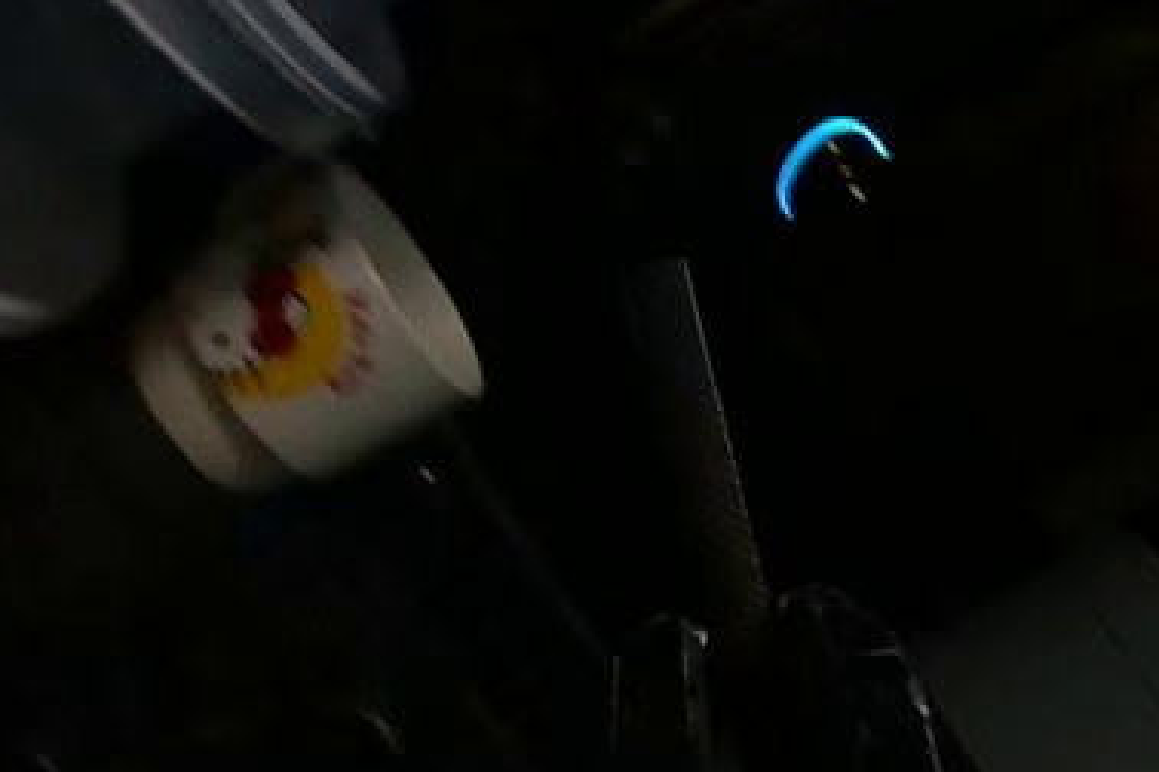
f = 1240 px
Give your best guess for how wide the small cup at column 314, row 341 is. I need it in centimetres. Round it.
10 cm
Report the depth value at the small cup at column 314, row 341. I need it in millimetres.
360 mm
